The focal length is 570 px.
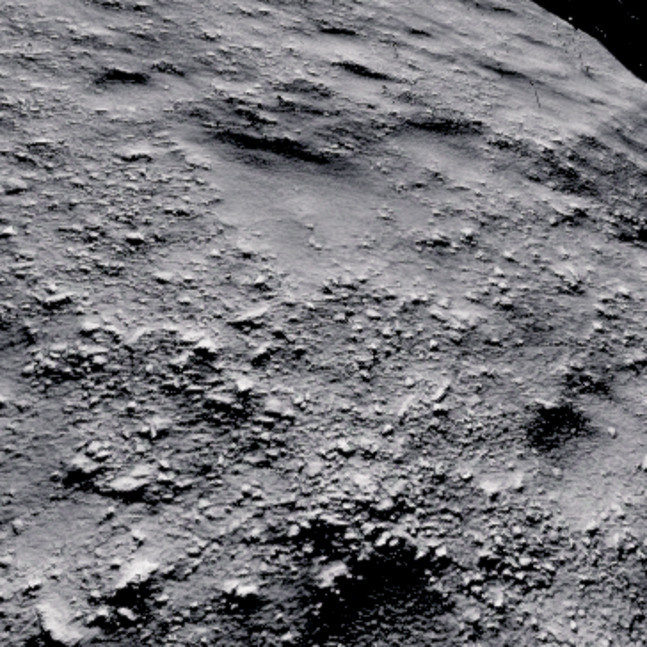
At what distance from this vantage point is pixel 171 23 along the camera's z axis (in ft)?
17.7

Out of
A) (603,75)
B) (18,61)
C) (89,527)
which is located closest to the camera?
(89,527)

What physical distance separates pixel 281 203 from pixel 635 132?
17.1 ft

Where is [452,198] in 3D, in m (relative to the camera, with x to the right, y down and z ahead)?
(1.03, -1.00, 4.32)

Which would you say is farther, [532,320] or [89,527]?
[532,320]

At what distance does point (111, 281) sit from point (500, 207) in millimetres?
2870

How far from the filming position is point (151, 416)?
276 cm

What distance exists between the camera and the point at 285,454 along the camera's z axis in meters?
2.75

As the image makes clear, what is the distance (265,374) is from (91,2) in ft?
14.8

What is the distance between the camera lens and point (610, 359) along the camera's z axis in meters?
3.47

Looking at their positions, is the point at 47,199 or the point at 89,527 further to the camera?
the point at 47,199

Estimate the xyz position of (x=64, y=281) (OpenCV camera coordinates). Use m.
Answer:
(-1.31, -0.25, 3.17)

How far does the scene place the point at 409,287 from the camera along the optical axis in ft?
11.7

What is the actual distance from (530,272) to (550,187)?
140cm

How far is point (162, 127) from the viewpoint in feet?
13.9

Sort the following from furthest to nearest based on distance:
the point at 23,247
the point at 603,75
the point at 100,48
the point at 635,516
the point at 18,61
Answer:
the point at 603,75
the point at 100,48
the point at 18,61
the point at 23,247
the point at 635,516

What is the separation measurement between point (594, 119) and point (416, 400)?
201 inches

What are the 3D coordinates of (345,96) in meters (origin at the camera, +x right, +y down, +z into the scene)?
(0.21, -2.14, 5.10)

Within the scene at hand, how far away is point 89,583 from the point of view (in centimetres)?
233

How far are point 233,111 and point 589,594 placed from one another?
4001mm

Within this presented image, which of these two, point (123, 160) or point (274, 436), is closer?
point (274, 436)

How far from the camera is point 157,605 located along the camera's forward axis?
2312 millimetres

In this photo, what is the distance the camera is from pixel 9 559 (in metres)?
2.35
